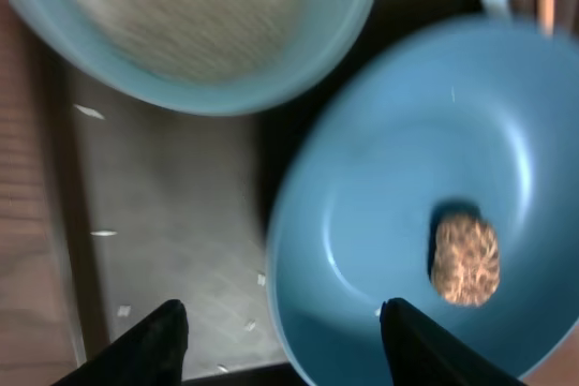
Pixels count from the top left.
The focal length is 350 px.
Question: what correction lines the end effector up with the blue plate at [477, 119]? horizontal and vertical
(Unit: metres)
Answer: right 0.105m, up 0.025m

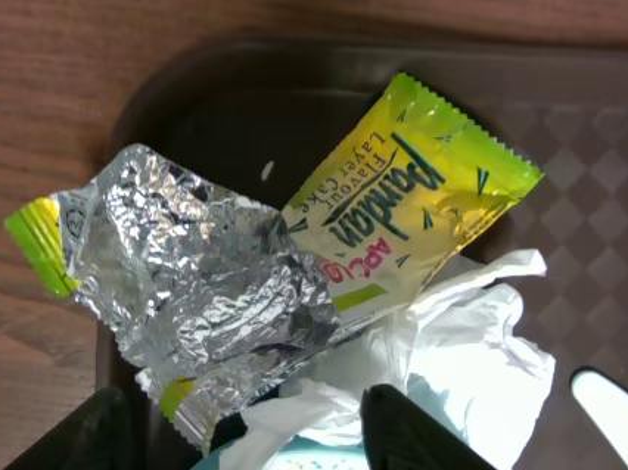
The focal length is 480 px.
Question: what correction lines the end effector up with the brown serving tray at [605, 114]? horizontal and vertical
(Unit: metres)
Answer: right 0.129m, up 0.038m

